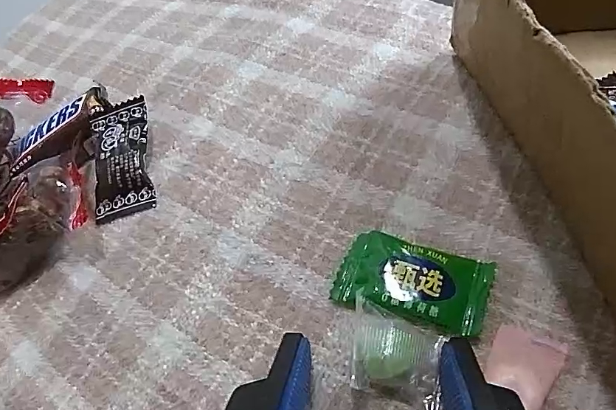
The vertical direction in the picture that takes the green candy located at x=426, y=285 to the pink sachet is down.
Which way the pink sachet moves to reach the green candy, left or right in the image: left.
